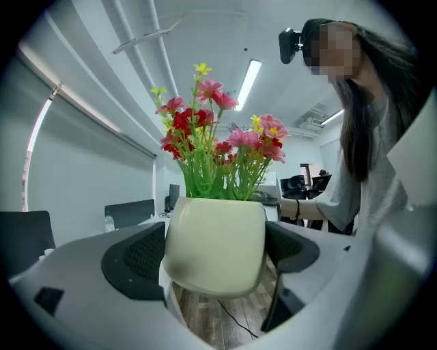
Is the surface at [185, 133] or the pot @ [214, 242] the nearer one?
the pot @ [214, 242]
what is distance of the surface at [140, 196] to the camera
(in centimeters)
128.0 cm
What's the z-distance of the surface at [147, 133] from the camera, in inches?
45.8 in
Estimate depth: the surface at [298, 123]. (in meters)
2.614 m
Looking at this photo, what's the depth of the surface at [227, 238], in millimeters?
72 mm
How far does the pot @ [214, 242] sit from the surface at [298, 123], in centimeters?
399.8 cm
